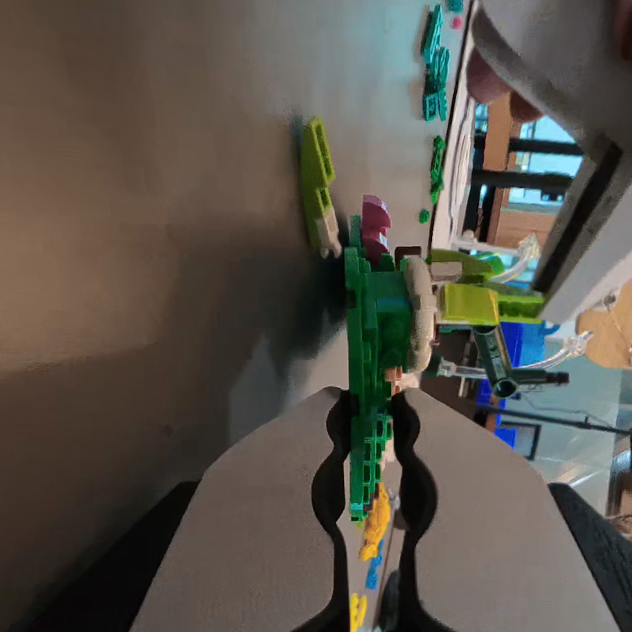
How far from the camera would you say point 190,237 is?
11.1cm

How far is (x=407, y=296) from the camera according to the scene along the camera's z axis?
0.399 ft

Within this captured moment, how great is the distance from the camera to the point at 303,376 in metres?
0.18

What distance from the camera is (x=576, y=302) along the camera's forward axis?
122 millimetres

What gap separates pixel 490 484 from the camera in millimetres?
88

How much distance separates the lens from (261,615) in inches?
2.60

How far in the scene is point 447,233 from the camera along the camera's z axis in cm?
54.9

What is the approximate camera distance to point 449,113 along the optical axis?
470mm

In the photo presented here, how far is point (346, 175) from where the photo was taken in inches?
8.08
